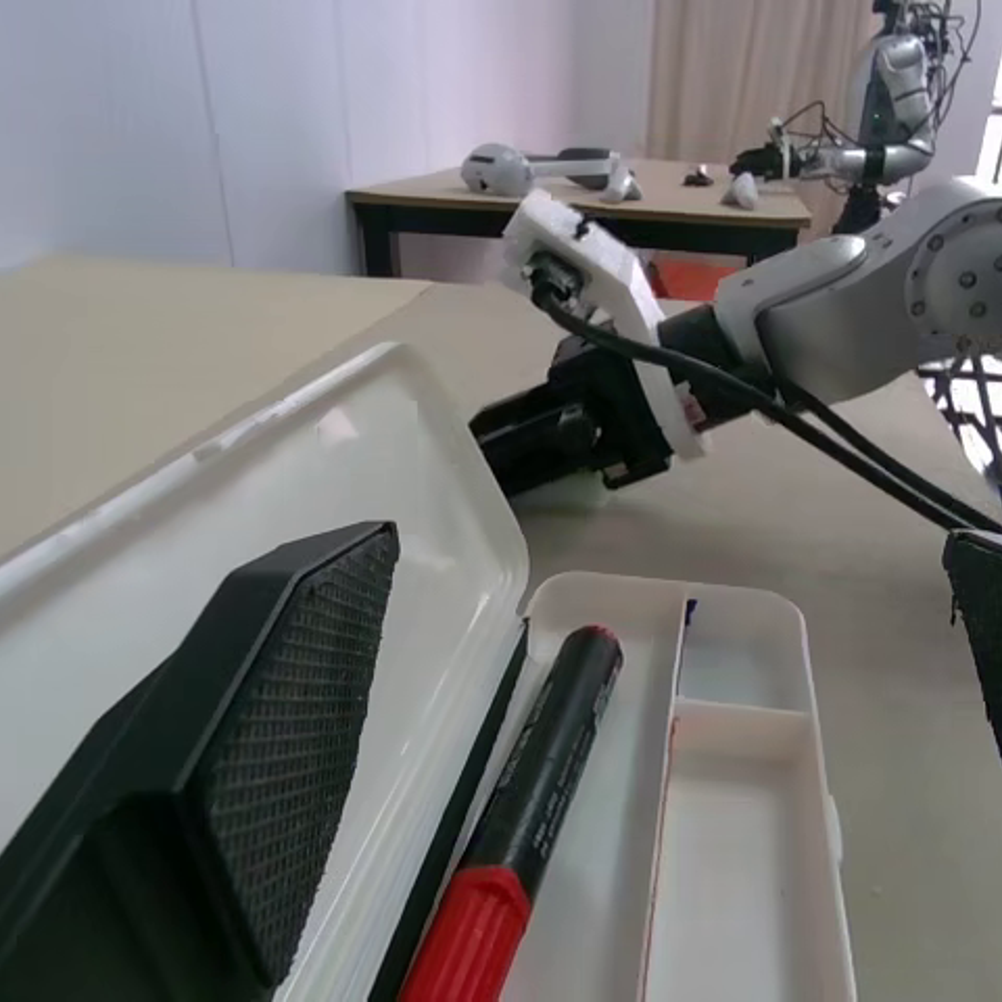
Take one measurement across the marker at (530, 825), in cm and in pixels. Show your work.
Physical size ≈ 1.8 cm
Endpoints: (488, 809), (558, 836)
Size in pixels = √((558 − 488)² + (836 − 809)²) = 75 px
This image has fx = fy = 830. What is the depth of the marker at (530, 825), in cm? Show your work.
Depth = focal length × physical size / size in pixels = 830 × 1.8 / 75 = 19.9 cm
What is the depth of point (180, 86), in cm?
88.4
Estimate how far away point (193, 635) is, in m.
0.068
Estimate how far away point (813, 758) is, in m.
0.217
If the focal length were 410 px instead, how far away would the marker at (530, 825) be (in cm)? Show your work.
Depth = focal length × physical size / size in pixels = 410 × 1.8 / 75 = 9.8 cm
